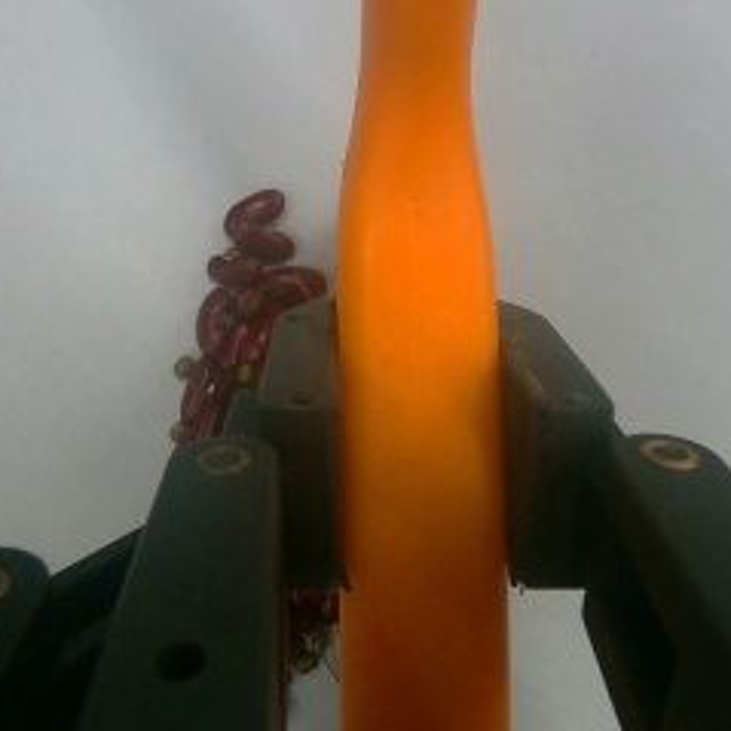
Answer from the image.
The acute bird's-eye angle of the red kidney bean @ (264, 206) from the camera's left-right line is 28°.
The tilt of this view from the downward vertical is 8°.
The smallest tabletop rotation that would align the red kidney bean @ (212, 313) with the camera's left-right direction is 83°.
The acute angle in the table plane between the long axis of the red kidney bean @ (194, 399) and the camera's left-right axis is 65°.
